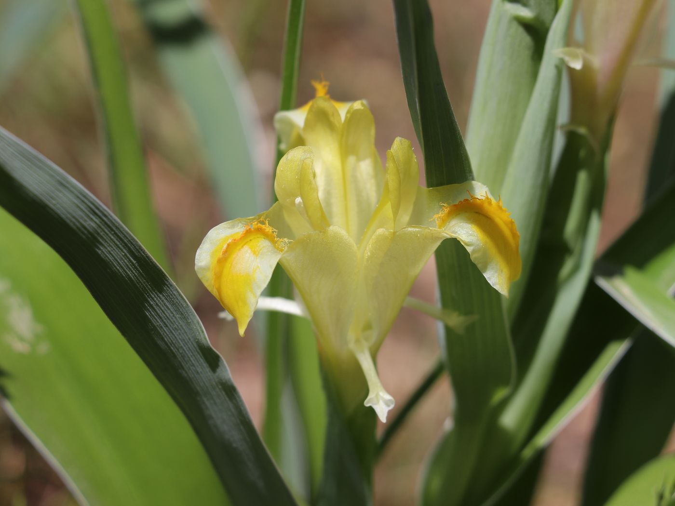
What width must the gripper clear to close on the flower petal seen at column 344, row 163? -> approx. 0.012 m
